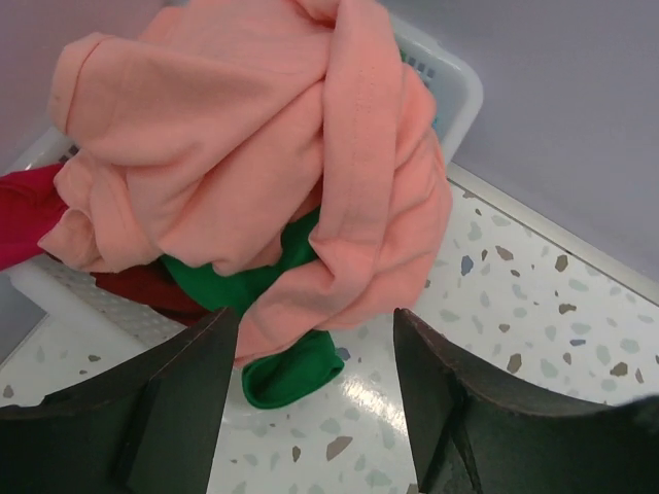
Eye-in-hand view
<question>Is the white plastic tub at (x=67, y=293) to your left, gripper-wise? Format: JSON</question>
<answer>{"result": true}</answer>
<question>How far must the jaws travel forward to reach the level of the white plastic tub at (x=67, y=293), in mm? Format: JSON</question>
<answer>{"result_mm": 80}</answer>
